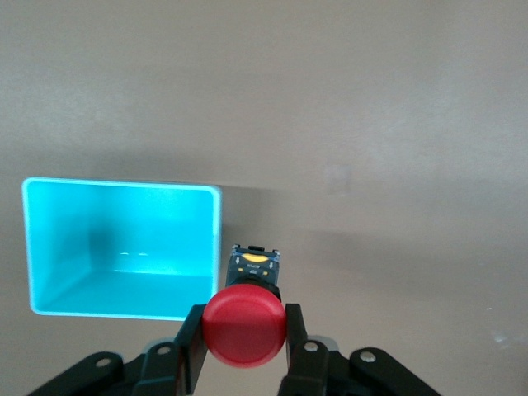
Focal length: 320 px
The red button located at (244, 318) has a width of 3.7 centimetres.
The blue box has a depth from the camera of 31.2 centimetres.
